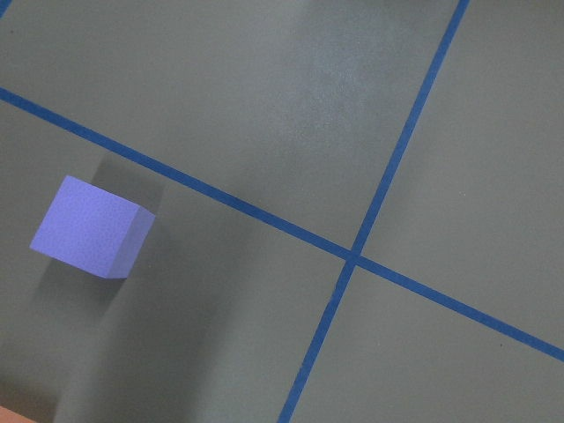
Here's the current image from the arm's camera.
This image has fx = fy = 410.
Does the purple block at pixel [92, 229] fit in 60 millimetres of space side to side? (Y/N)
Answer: N.
